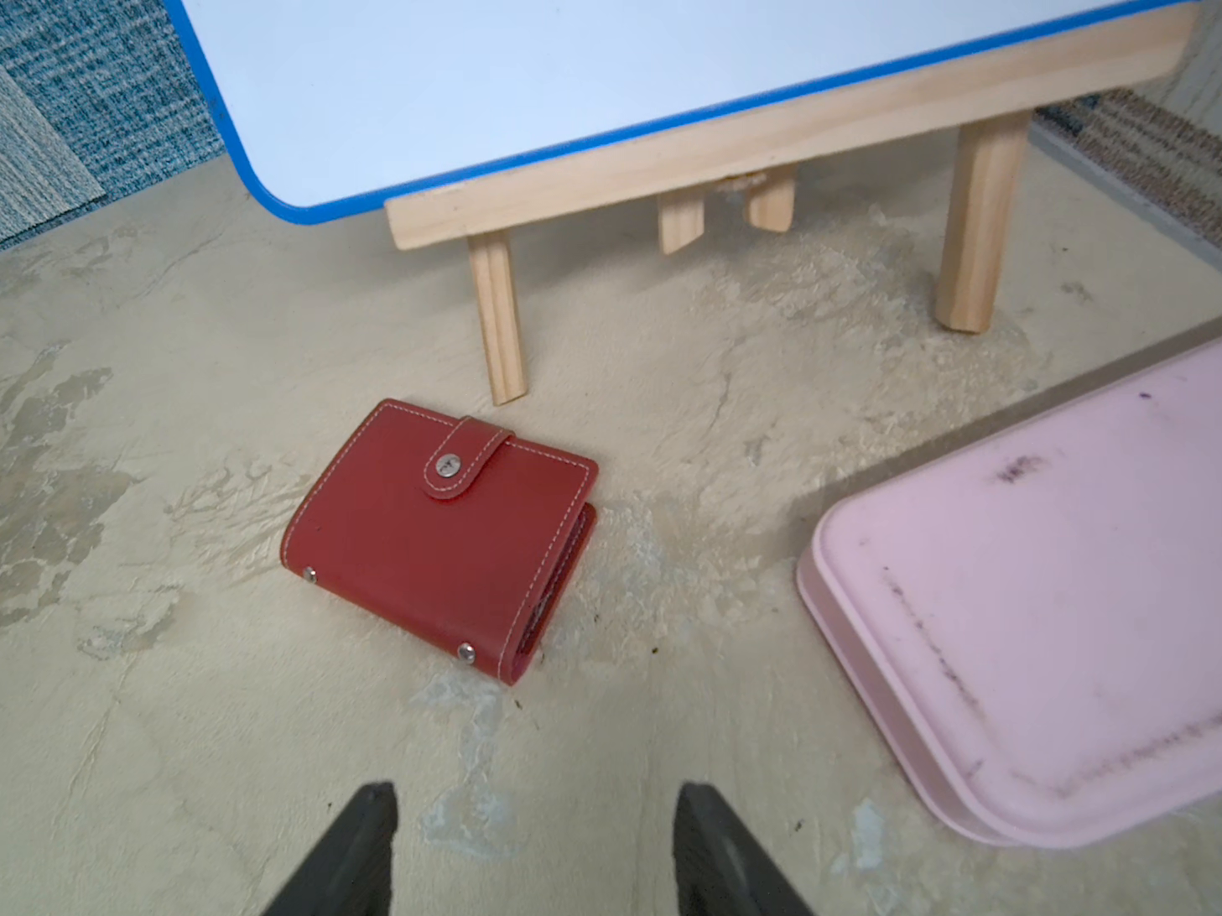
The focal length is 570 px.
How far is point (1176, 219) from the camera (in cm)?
27.6
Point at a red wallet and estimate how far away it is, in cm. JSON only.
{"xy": [439, 526], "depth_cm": 20.9}
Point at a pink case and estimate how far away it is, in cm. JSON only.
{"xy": [1077, 602], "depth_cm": 14.3}
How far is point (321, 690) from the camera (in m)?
0.208
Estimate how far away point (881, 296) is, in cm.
23.8
